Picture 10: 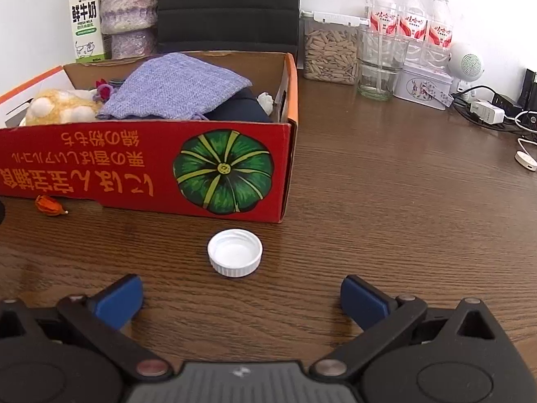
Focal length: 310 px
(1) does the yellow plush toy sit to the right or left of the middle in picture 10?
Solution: left
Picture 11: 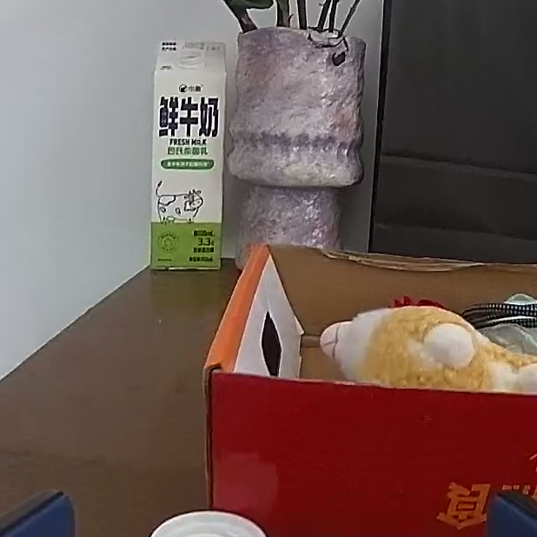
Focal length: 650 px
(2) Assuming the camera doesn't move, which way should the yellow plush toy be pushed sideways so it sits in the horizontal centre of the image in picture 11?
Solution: left
